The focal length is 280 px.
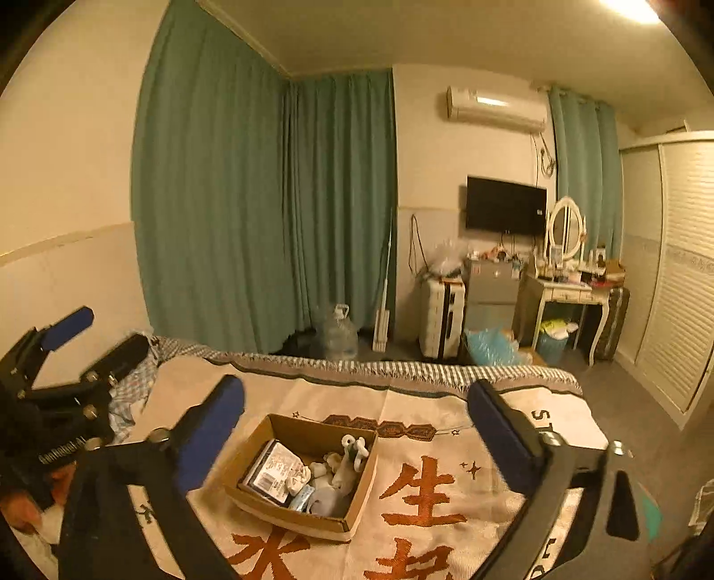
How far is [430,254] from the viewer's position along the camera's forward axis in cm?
215.3

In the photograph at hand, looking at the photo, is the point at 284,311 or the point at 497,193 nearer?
the point at 497,193

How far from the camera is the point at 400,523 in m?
0.34

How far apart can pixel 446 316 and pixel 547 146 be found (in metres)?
1.79

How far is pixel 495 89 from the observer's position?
5.343ft

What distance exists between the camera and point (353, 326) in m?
1.93

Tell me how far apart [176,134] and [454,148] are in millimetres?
1952

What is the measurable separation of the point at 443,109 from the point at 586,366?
2479 mm

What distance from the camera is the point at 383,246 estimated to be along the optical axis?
7.451 ft

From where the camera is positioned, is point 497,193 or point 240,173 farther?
point 497,193

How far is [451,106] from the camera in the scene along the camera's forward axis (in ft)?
5.41

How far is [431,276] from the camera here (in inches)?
79.46

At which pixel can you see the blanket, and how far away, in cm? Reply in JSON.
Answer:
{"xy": [446, 491], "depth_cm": 38.8}

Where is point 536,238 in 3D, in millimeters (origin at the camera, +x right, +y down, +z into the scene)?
(1510, -515, 1909)

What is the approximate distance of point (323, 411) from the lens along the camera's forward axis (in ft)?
2.05

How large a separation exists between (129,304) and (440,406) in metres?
1.05

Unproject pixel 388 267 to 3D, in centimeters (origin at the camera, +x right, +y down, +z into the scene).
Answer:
(26.6, -26.6, 227.2)

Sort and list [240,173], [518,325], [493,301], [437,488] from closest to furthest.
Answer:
[437,488] < [240,173] < [493,301] < [518,325]
